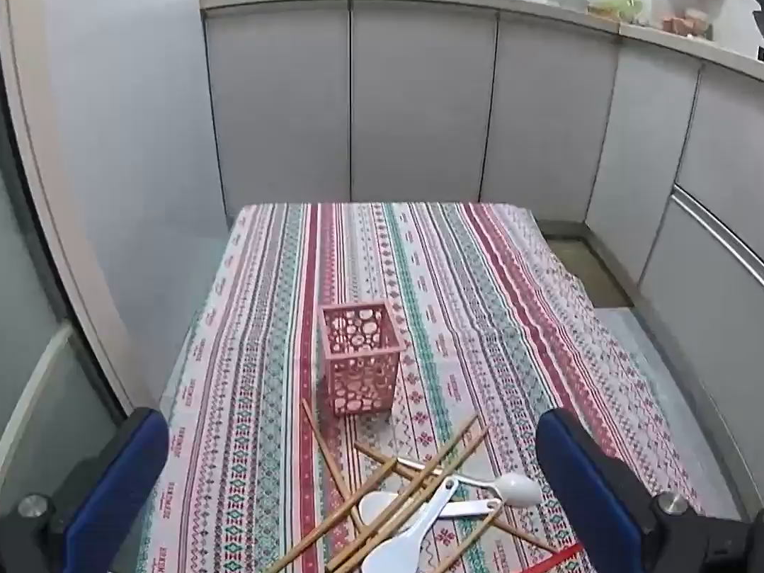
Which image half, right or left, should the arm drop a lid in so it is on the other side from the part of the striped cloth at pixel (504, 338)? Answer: left
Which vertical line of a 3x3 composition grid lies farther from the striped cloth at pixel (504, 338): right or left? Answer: left
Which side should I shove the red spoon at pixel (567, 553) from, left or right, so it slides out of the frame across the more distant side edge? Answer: right
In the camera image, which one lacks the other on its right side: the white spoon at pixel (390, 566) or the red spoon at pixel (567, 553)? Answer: the red spoon
